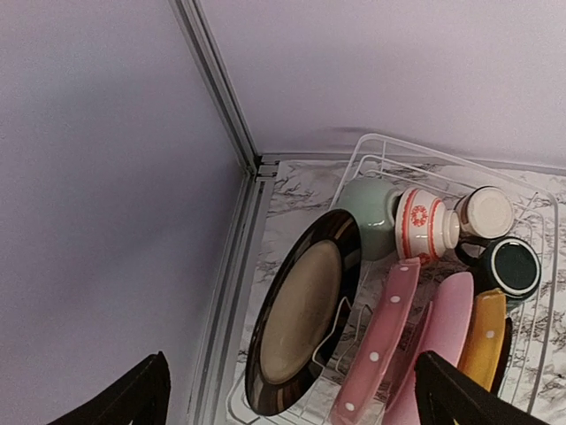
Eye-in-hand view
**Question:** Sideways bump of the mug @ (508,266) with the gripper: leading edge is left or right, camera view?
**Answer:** right

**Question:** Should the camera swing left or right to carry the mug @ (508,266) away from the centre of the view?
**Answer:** left

